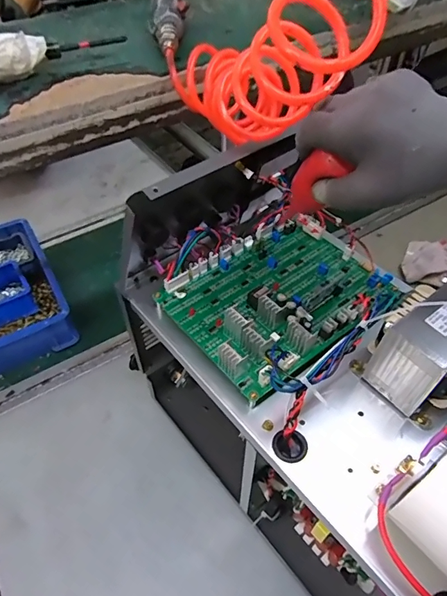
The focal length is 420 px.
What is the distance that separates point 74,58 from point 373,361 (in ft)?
1.651

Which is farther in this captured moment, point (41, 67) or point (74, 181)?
point (74, 181)

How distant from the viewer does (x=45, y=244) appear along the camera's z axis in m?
0.907

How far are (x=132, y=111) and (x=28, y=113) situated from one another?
11.5cm

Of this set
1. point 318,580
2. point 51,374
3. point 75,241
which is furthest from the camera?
point 75,241

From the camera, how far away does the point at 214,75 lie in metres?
0.449

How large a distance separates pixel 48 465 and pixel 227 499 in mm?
265

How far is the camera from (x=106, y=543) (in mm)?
518

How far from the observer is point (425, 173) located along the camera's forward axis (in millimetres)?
299

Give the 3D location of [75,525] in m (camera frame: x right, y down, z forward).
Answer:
(-0.195, 0.301, 0.530)

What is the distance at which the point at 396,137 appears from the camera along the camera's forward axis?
0.296 metres

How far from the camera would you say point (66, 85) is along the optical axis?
1.597 feet

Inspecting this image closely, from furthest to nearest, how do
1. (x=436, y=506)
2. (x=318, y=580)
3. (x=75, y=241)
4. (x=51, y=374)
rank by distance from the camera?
1. (x=75, y=241)
2. (x=51, y=374)
3. (x=318, y=580)
4. (x=436, y=506)

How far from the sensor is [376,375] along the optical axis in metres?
0.379

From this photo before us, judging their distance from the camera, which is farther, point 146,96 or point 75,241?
point 75,241

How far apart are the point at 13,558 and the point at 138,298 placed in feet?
1.182

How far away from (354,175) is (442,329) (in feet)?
0.461

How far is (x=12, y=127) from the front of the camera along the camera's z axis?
43.8cm

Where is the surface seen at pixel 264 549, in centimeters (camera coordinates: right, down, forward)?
(5.3, 32.4, 52.3)

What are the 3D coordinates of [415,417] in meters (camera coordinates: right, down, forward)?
(0.170, 0.107, 0.371)

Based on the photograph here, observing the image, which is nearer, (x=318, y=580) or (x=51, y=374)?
(x=318, y=580)

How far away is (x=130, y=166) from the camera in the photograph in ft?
3.645

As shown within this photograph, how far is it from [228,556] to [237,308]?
1.082ft
